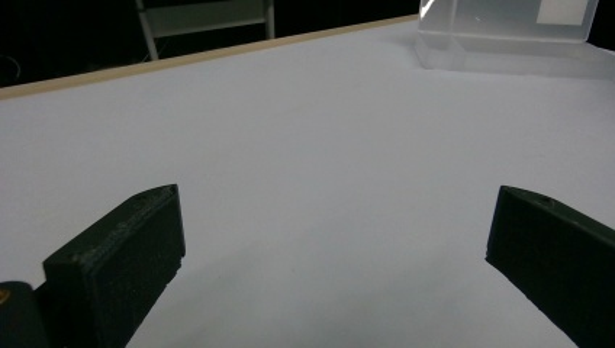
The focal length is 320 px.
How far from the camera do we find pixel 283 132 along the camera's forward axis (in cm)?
25.4

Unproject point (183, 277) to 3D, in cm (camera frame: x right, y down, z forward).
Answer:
(-6.1, 5.1, 15.4)

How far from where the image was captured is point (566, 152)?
24.0 centimetres

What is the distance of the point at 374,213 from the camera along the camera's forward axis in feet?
0.619

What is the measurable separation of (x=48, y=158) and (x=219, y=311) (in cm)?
18.6

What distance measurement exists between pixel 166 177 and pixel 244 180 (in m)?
0.053

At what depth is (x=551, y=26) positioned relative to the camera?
40.1 cm

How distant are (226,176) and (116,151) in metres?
0.092

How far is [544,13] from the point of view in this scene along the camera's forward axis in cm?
39.4

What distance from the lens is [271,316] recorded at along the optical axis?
5.51 inches

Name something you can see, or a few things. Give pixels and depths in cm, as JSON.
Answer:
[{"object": "box", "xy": [508, 36], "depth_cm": 41.0}]

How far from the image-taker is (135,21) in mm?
1029

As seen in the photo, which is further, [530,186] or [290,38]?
[290,38]

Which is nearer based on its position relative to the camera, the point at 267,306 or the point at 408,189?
the point at 267,306

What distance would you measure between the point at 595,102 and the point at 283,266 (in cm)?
35.0

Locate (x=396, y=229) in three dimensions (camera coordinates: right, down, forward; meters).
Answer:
(0.051, 0.032, 0.179)

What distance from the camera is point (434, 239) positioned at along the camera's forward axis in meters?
0.174

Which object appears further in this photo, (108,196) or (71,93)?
(71,93)
